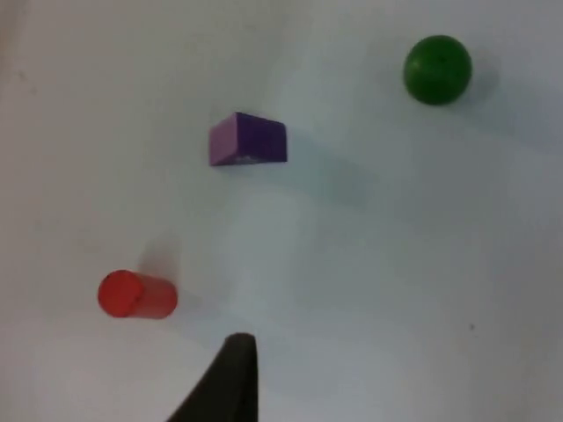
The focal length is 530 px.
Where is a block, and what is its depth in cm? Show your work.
Pixel: (248, 139)
Edge pixels: (208, 140), (286, 135)
Span in pixels = √((286 - 208)² + (140 - 135)²) = 78 px
True span ≈ 5.8 cm
Depth = focal length · true span / span in pixels = 530 · 5.8 / 78 = 39.4 cm
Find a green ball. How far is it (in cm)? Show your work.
Pixel: (438, 70)
Edge pixels: (437, 35), (437, 105)
Span in pixels = 105 - 35 = 70 px
True span ≈ 4.4 cm
Depth = focal length · true span / span in pixels = 530 · 4.4 / 70 = 33.3 cm
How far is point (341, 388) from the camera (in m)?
0.352
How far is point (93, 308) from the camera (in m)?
0.392
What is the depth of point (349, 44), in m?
0.397
